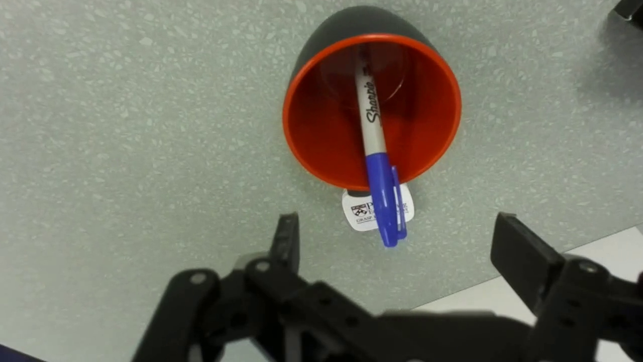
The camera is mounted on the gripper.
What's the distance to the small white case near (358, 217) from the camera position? From the viewpoint of this photo, the small white case near (358, 217) is 34.1 cm away.
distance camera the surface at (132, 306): The picture puts the surface at (132, 306) at a depth of 46.7 cm.
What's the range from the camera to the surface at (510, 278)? From the lens, the surface at (510, 278) is about 14.5 cm away.
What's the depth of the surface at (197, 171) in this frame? The depth at the surface at (197, 171) is 32.6 cm.
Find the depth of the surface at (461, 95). In this image, the depth of the surface at (461, 95) is roughly 27.7 cm.
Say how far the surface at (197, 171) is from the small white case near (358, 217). The distance separating the surface at (197, 171) and the small white case near (358, 217) is roughly 15.1 cm.
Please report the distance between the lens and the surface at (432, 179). The picture puts the surface at (432, 179) at a depth of 32.8 cm.
